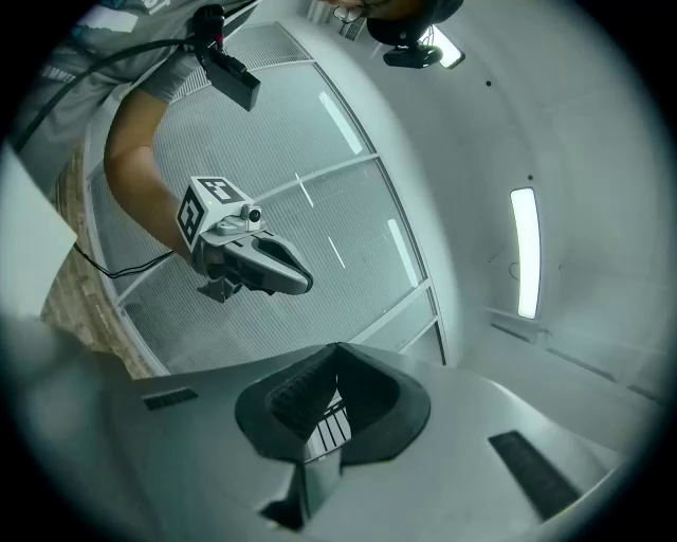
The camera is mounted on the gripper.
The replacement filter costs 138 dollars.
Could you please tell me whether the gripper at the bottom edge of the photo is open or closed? It looks closed.
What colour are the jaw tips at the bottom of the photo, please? Black or dark grey.
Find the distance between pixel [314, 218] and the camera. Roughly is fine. around 104cm
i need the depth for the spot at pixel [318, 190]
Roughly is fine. around 102cm
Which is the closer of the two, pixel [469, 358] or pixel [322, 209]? pixel [322, 209]
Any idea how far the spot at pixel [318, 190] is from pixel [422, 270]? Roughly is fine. around 117cm
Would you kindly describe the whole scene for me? This is a fisheye view of a bright indoor space with white surfaces, long ceiling lights and large framed panels with a ribbed look. A person's arm reaches in with a hand-held device that has a cube with black-and-white markers on it. Dark gripper jaws appear at the bottom of the view.
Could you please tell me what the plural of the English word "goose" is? Geese.
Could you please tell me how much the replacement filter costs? The replacement filter costs 138 dollars.
